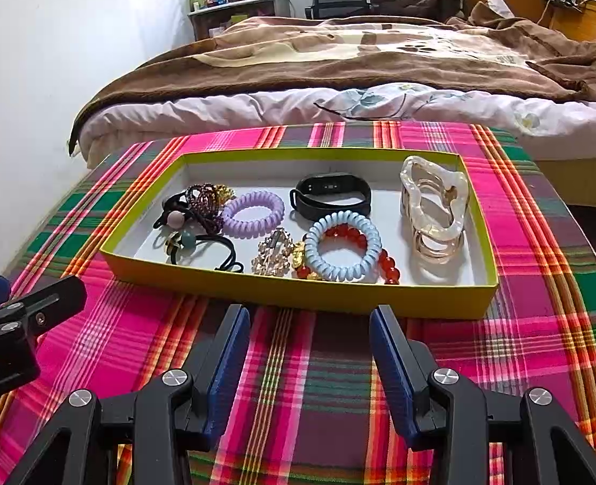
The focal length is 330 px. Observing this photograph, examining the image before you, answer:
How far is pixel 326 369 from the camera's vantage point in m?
0.176

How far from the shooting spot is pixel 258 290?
200 millimetres

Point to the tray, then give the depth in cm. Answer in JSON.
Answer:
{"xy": [438, 298], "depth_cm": 17.0}

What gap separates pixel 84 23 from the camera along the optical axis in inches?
45.13

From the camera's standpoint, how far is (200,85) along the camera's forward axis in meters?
0.746

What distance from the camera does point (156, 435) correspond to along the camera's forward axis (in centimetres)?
5.8

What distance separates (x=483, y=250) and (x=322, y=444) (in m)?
0.151

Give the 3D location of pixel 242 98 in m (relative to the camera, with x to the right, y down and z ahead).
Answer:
(-0.127, -0.322, 0.683)

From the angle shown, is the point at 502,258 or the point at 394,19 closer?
the point at 502,258

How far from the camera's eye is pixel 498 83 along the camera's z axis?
25.98 inches

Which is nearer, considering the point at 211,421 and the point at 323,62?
the point at 211,421

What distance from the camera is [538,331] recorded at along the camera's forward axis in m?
0.164

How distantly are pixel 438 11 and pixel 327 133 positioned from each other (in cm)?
229.7

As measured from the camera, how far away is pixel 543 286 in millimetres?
186

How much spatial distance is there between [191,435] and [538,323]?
208 mm

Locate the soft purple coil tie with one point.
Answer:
[254,213]

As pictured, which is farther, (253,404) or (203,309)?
(203,309)

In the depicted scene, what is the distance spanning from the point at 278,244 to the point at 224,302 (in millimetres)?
60

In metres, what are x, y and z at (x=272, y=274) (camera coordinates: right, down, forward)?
(-0.018, 0.022, 0.227)
